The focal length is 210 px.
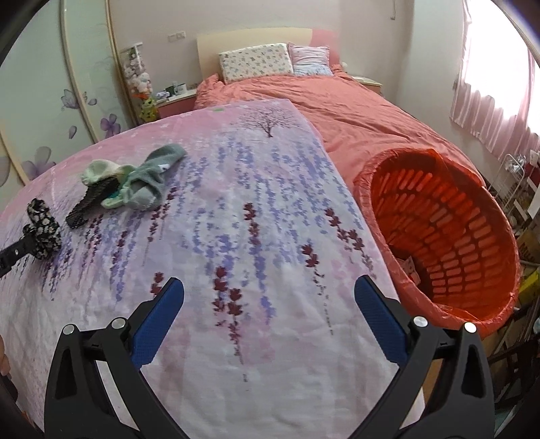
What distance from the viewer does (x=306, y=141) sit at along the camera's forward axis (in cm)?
25.0

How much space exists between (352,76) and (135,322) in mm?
2766

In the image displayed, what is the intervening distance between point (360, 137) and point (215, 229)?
2.743 ft

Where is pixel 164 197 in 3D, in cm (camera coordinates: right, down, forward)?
(-10.9, -2.3, 19.5)

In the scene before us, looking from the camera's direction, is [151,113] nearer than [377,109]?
No

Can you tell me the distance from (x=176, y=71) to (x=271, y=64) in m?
0.984

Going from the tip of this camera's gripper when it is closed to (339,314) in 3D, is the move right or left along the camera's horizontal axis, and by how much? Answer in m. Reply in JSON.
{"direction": "right", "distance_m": 0.042}

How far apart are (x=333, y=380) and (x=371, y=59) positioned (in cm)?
299.6

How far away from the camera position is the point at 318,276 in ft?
0.439

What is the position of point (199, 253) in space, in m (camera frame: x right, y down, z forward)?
(-0.054, 0.025, 0.150)

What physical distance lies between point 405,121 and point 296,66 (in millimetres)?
1249

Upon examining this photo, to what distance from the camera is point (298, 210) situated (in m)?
0.174

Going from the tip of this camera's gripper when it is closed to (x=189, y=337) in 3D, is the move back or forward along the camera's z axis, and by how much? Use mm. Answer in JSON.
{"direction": "back", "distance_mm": 21}

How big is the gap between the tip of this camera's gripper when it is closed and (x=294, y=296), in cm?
1.9

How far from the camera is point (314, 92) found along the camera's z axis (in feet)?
4.190

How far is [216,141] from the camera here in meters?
0.265

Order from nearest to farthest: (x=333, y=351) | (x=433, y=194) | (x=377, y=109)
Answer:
(x=333, y=351) < (x=433, y=194) < (x=377, y=109)

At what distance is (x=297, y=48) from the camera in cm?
155.3

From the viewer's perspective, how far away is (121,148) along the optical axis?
30.3 centimetres

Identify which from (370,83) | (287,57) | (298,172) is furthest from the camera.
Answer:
(370,83)

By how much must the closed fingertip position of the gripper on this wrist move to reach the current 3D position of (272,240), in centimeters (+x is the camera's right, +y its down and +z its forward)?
(0.1, -2.1, 2.5)

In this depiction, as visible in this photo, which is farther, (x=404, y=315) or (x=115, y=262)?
(x=115, y=262)

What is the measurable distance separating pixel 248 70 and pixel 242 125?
1.742 metres

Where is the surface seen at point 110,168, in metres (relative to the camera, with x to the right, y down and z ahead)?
(-0.193, -0.062, 0.192)

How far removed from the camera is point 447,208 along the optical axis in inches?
10.60

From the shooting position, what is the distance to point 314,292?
0.126m

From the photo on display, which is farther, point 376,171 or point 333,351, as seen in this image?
point 376,171
